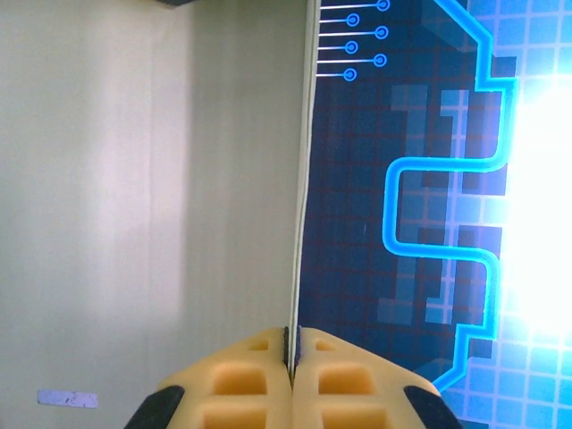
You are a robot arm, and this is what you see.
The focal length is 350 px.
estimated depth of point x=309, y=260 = 50.2cm
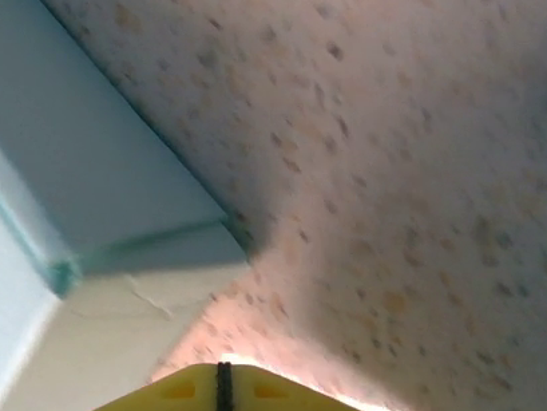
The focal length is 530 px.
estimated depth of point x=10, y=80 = 9.4cm
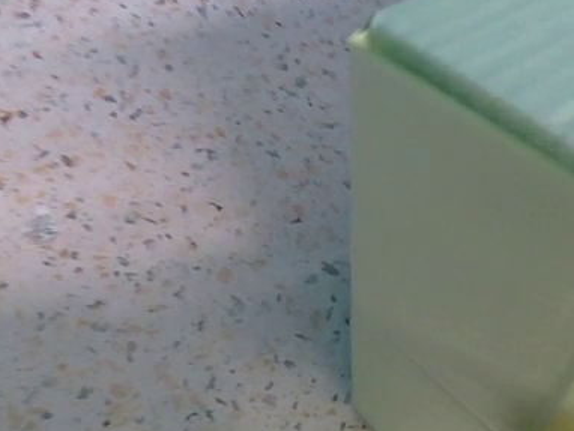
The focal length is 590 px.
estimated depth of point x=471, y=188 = 6.6cm
